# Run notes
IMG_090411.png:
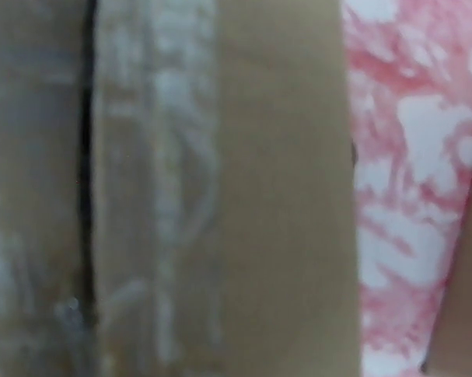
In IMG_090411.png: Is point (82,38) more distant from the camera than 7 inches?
No

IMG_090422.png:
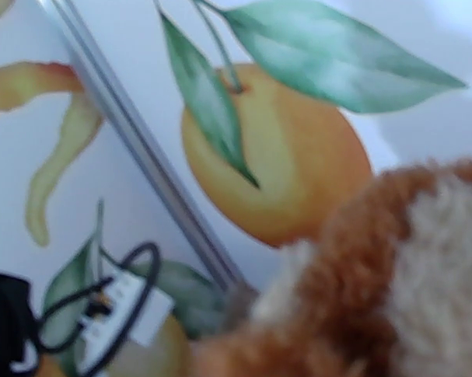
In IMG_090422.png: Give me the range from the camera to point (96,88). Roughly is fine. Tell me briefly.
I'd estimate 28 inches.

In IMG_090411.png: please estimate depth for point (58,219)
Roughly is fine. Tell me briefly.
4 inches from the camera.

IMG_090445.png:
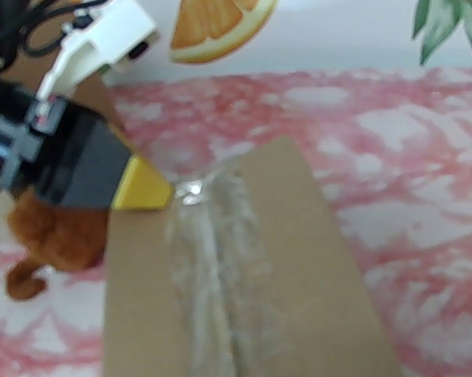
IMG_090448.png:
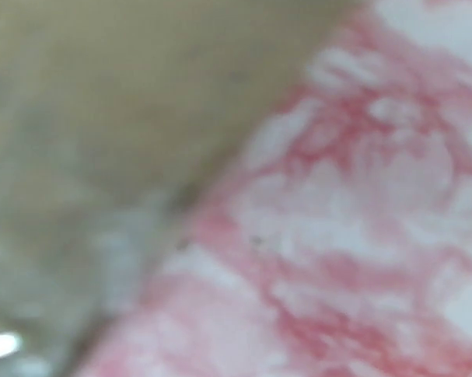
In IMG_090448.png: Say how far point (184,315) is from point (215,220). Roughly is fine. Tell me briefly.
2 inches or so.

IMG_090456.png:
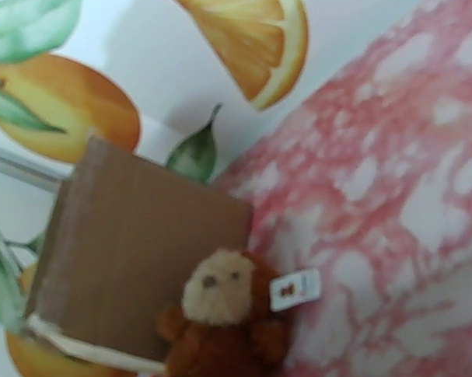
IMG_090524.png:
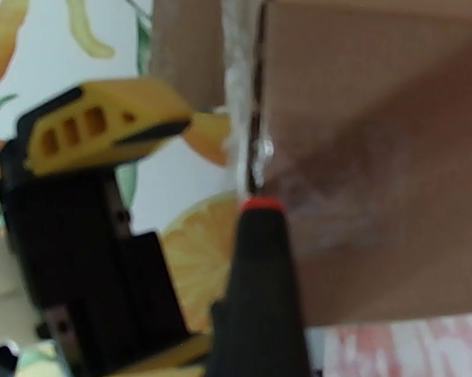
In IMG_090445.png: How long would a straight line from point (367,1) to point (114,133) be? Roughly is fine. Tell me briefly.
About 17 inches, straight-line.

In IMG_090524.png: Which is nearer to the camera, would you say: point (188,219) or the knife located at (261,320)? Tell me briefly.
Closer: the knife located at (261,320)

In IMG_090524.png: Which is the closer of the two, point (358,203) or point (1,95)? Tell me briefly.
I'd say point (358,203).

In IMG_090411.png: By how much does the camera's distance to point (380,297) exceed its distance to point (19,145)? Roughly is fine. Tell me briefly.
8 inches.

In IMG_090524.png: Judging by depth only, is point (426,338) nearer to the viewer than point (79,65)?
Yes

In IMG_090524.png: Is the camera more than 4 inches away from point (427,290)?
Yes

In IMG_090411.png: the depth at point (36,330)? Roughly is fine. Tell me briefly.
Close to 4 inches.

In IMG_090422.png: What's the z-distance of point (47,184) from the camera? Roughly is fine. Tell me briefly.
Its depth is about 26 inches.

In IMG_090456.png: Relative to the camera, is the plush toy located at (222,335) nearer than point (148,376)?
Yes

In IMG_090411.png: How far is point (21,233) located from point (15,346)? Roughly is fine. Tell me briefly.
The distance is about 1 inch.

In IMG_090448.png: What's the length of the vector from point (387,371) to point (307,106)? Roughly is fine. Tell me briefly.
Best guess: 5 inches.

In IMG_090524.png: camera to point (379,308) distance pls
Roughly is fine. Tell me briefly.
It's roughly 8 inches from the lens.

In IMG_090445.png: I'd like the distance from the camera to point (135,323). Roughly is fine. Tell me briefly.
Its depth is about 10 inches.

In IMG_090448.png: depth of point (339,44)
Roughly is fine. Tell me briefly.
Depth: 9 inches.

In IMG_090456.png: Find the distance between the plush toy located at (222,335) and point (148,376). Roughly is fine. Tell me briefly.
About 19 inches apart.

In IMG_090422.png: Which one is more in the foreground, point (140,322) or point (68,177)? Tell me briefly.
point (140,322)

